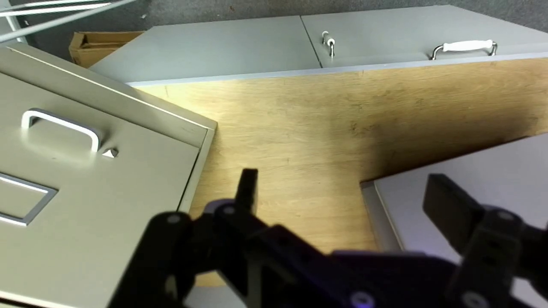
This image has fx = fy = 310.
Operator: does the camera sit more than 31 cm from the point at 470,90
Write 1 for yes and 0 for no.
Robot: 1
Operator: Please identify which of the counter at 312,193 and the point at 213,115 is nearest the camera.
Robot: the point at 213,115
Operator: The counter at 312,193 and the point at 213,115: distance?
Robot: 29.7 cm
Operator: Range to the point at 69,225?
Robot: 33.4 cm
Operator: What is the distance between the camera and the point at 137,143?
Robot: 48.6 cm
